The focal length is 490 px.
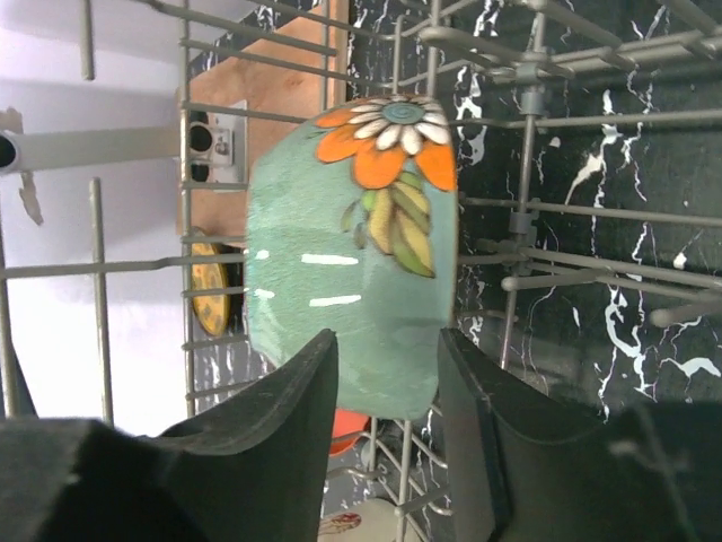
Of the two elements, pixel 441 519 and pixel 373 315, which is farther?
pixel 441 519

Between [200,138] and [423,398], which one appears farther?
[200,138]

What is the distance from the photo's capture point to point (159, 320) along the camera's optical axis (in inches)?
31.78

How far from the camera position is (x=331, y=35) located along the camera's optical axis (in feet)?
1.36

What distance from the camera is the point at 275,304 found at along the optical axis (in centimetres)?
18.8

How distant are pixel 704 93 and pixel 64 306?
2.599 feet

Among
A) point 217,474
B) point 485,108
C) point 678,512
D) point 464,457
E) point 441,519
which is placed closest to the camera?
point 678,512

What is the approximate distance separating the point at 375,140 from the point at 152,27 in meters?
0.65

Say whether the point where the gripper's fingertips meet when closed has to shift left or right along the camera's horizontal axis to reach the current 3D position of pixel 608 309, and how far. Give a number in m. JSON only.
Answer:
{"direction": "right", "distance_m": 0.117}

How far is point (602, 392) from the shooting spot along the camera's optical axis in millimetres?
243

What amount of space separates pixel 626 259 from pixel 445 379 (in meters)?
0.16

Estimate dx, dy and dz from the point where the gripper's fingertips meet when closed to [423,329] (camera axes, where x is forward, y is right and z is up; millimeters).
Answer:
(23, 14, 0)

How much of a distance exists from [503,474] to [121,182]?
0.80 metres

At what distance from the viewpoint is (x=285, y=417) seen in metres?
0.08

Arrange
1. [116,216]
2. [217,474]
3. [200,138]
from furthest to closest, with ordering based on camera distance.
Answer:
[116,216] > [200,138] > [217,474]

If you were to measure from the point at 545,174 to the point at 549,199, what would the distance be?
0.047 ft

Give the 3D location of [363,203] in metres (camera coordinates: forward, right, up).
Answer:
(0.169, 0.001, 0.023)

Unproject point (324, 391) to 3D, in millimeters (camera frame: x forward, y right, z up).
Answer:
(119, -9, -29)

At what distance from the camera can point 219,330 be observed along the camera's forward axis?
0.66m

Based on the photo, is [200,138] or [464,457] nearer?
[464,457]

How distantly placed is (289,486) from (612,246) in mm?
213

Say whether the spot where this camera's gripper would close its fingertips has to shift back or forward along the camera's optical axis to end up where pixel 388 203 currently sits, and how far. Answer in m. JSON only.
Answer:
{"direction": "forward", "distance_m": 0.019}

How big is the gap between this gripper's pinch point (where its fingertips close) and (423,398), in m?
0.05

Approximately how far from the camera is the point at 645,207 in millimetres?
222

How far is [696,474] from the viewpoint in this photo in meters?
0.03

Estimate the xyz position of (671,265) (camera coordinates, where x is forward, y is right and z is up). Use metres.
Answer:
(0.214, 0.143, 0.002)

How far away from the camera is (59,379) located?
737 mm
